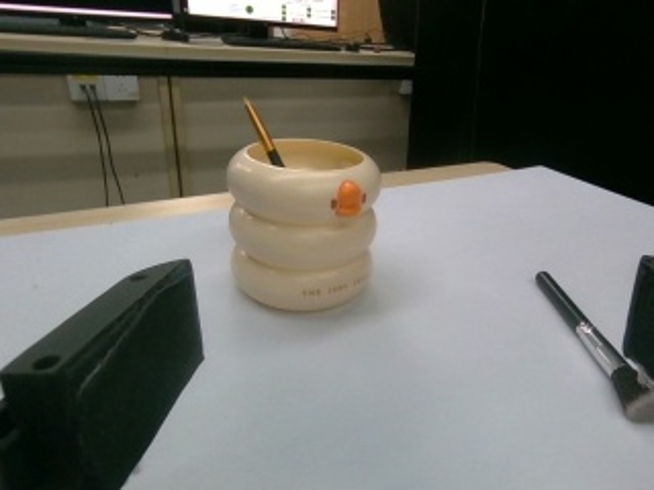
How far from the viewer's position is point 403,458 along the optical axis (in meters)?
0.204

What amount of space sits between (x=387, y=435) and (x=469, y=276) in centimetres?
18.1

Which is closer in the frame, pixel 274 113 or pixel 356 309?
pixel 356 309

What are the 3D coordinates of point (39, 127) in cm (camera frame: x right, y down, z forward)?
(-76.1, -31.4, 124.3)

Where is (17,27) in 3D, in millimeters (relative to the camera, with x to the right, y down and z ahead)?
(-867, -614, 1320)

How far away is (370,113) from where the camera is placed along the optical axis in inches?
71.33

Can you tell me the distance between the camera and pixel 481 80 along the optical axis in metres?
1.464

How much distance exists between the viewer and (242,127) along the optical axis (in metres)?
1.555

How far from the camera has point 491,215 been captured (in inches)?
18.84

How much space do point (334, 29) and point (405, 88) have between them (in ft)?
1.229

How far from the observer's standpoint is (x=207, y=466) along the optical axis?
0.199 metres

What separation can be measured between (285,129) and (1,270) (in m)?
1.380

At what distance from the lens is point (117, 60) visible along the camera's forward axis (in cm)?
96.1

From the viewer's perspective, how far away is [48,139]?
49.79 inches

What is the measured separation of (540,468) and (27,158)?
4.691 ft

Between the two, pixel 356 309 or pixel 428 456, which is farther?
pixel 356 309

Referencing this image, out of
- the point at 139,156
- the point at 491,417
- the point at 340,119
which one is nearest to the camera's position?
the point at 491,417

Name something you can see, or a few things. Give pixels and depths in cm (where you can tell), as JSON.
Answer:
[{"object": "thin brush handle", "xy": [264, 133]}, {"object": "cream ringed holder", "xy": [305, 227], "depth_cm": 27.5}, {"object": "black makeup brush", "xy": [595, 339], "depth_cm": 27.3}]
